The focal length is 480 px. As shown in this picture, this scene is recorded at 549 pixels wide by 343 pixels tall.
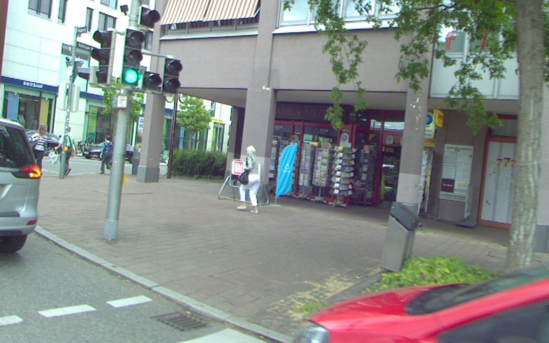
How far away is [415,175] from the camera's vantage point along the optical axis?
38.9ft

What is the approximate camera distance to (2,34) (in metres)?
34.1

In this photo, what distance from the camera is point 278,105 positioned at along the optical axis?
16986 millimetres

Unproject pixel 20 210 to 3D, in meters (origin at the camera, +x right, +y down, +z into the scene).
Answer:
(-2.90, 0.43, 5.38)

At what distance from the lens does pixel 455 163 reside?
14.4 meters

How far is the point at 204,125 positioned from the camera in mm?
48822

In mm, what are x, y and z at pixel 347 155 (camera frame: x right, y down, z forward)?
(2248, -492, 14946)

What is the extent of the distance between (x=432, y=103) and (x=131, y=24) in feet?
30.3

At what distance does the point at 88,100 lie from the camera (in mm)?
43767

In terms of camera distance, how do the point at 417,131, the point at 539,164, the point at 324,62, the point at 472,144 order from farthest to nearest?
the point at 472,144, the point at 324,62, the point at 417,131, the point at 539,164

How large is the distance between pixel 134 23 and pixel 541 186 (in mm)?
5971

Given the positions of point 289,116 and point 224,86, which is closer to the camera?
point 224,86

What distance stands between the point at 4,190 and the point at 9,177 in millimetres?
160

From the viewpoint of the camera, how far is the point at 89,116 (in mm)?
44314

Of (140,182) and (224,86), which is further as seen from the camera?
(140,182)

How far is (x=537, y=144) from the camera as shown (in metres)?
5.33

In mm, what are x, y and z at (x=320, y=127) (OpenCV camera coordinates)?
(1537, -1423, 16078)

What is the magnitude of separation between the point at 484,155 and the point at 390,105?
308 cm

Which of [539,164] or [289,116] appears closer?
[539,164]

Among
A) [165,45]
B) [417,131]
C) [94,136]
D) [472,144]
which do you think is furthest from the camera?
[94,136]

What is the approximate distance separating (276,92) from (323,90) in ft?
5.00

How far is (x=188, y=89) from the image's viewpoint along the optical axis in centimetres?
1649

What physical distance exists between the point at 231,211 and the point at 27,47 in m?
34.1
